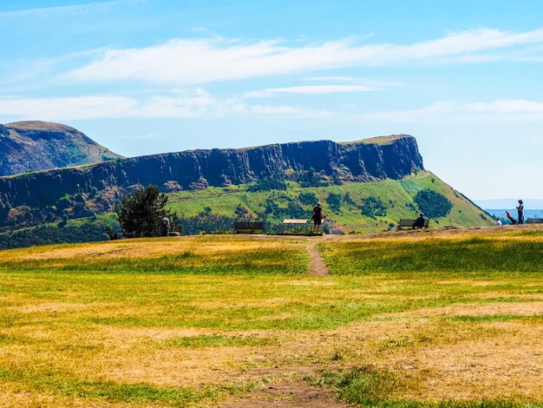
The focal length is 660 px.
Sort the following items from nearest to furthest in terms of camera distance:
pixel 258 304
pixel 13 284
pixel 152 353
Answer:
pixel 152 353 → pixel 258 304 → pixel 13 284

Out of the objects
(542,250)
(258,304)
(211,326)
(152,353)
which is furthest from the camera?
(542,250)

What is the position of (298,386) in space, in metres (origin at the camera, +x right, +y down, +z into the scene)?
(0.67, 4.50, 16.23)

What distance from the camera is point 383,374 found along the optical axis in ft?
54.1

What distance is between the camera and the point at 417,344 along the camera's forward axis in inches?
778

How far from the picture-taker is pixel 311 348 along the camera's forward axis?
20250 millimetres

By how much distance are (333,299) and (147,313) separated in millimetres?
8982

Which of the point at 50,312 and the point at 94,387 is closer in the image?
the point at 94,387

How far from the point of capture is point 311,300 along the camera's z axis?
31.2m

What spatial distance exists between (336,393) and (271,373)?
245 cm

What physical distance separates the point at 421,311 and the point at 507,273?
57.5ft

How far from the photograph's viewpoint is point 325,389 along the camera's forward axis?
15.9 m

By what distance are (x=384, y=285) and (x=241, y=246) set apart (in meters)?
22.4

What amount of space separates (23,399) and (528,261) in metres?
37.8

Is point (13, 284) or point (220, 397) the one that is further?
point (13, 284)

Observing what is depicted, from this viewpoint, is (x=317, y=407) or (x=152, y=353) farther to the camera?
(x=152, y=353)

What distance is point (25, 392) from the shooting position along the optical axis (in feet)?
50.9

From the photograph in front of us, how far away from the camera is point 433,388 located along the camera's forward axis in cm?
1518

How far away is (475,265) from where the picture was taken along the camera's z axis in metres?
45.3

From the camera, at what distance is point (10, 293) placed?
33.7 meters

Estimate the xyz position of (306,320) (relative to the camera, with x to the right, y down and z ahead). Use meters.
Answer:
(1.35, 4.48, 25.33)

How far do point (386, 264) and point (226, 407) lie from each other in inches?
1349

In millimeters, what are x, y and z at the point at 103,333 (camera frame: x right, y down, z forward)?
(-5855, 4524, 22984)
